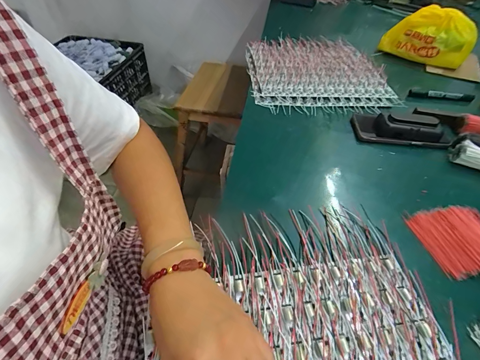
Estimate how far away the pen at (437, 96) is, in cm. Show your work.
Opposite edges: (408, 92), (474, 98)
Physical size parallel to the image plane ≈ 14.6 cm
Size in pixels = √((474 − 408)² + (98 − 92)²) = 66 px
Focal length ≈ 270 px
Distance = focal length × physical size / size in pixels = 270 × 14.6 / 66 = 59.7 cm
